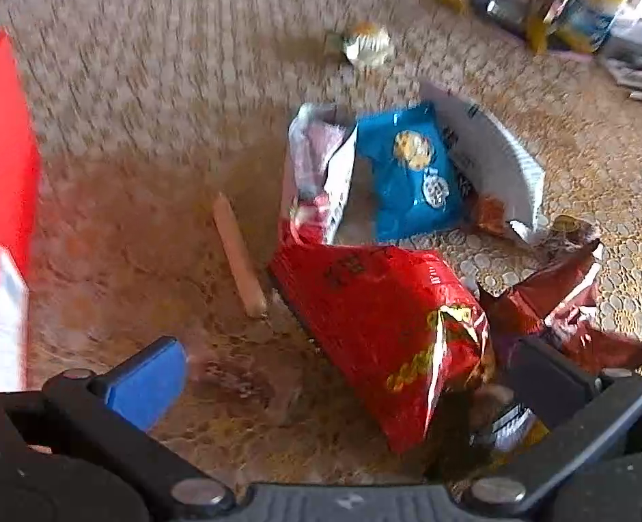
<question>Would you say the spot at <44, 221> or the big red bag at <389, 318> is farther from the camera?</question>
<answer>spot at <44, 221></answer>
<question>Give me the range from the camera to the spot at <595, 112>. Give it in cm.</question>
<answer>46.0</answer>
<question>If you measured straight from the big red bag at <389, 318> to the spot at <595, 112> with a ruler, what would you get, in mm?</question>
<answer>397</answer>
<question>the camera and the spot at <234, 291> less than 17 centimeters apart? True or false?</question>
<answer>false</answer>
